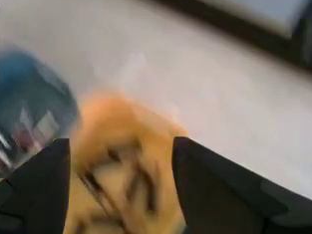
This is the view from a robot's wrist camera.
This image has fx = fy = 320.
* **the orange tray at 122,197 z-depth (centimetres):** 27
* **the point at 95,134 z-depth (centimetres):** 28
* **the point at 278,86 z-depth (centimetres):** 30
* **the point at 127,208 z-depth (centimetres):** 27
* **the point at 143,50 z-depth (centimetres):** 32
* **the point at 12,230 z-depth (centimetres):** 5
